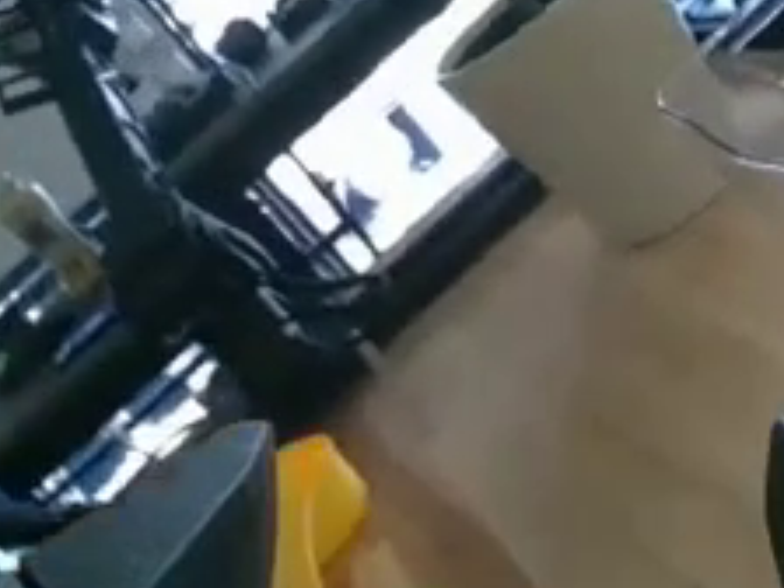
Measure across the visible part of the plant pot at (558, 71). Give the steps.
Physical size ≈ 10.4 cm
Edges: (532, 167), (683, 27)
Size in the image = √((683 - 532)² + (167 - 27)²) = 206 px
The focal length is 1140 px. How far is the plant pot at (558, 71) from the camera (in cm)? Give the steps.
Distance from the camera = focal length · physical size / size in the image = 1140 · 10.4 / 206 = 57.6 cm
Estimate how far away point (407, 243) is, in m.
0.852
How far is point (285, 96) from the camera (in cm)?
116.6
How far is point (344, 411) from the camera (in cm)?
73.1
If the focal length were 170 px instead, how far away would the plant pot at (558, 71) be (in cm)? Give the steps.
Distance from the camera = focal length · physical size / size in the image = 170 · 10.4 / 206 = 8.6 cm
